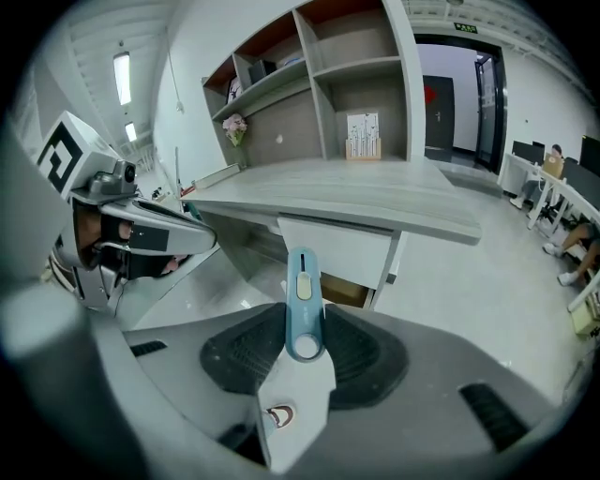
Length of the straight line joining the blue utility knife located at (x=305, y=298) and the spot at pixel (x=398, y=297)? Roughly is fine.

83 centimeters

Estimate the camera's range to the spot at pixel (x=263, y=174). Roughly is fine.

44 centimeters

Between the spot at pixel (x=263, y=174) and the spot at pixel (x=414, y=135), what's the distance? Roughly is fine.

52 centimeters

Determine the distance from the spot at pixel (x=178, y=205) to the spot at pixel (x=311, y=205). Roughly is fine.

165 centimeters

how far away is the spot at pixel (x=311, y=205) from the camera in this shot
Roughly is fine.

18 centimeters

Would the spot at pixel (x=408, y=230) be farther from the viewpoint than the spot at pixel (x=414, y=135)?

No

